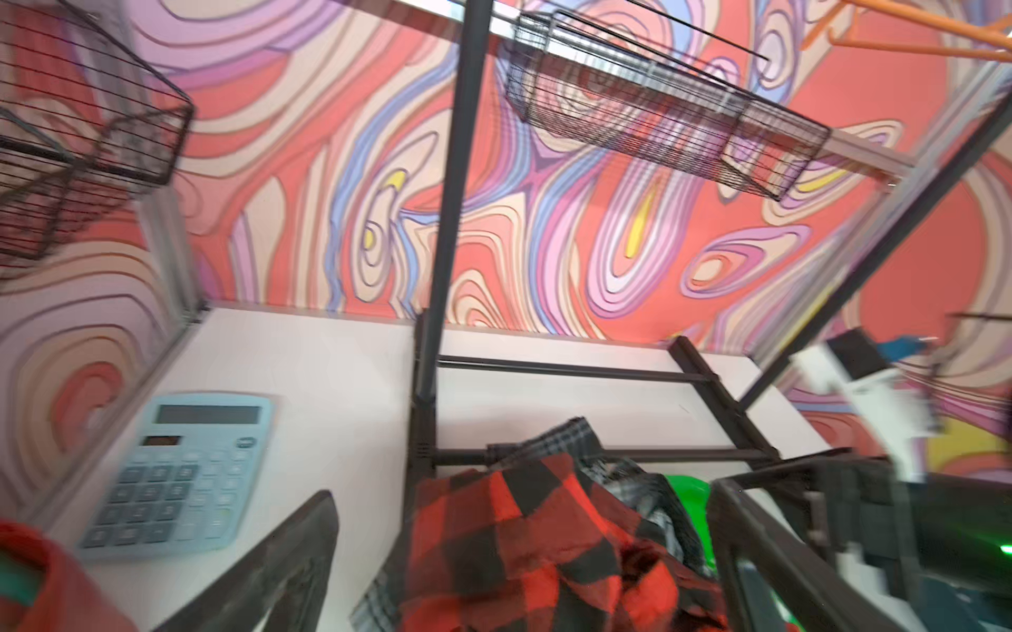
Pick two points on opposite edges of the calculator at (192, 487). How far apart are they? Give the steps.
Real size ≈ 12.9 cm
Edges: (127, 455), (242, 512)
Size in pixels = √((242 − 127)² + (512 − 455)²) = 128 px
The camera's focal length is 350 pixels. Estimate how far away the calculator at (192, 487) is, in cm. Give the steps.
Distance = focal length × real size / size in pixels = 350 × 12.9 / 128 = 35.3 cm
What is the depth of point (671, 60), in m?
0.504
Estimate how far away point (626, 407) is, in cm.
62.1
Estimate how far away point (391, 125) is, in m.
0.506
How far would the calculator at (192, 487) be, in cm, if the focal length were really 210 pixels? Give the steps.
Distance = focal length × real size / size in pixels = 210 × 12.9 / 128 = 21.2 cm
